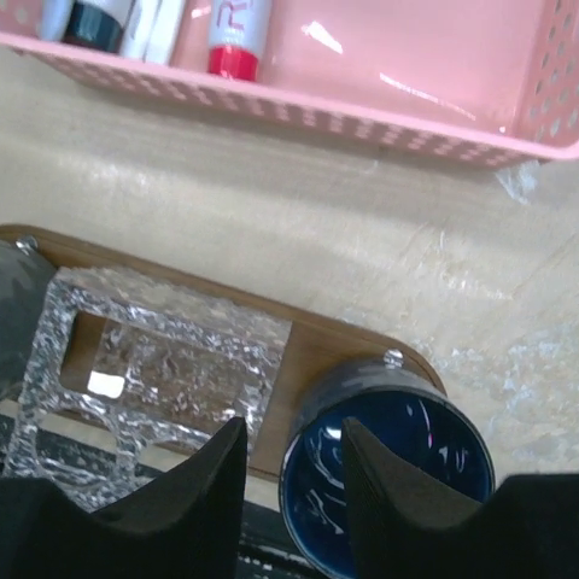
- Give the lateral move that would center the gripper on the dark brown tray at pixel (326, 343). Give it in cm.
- Right by 1.7cm.
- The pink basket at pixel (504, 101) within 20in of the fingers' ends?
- Yes.
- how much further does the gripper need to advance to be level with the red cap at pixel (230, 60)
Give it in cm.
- 20.9cm.
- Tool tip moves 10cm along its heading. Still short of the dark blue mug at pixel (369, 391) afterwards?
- No.
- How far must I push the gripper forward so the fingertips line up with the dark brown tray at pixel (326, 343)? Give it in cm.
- 11.9cm.
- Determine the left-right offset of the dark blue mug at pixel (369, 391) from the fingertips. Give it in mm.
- Right by 30mm.
